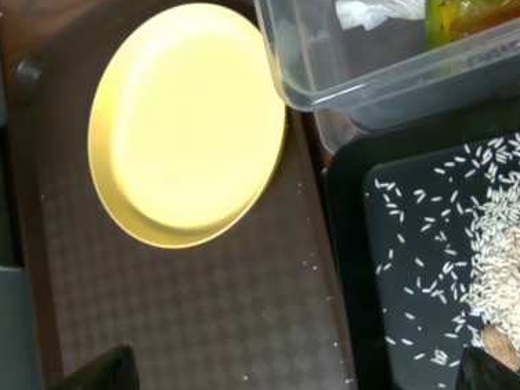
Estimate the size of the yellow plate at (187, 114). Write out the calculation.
Physical span ≈ 18.3 cm
Edges: (186, 6), (186, 245)
Span in the image = 245 − 6 = 239 px
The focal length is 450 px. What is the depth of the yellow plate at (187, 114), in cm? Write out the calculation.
Distance from the camera = focal length × physical span ÷ span in the image = 450 × 18.3 ÷ 239 = 34.5 cm
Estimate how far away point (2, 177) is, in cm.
44.7
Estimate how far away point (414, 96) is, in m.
0.233
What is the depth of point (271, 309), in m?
0.318
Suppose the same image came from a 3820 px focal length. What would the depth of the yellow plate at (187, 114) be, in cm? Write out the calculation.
Distance from the camera = focal length × physical span ÷ span in the image = 3820 × 18.3 ÷ 239 = 292.5 cm
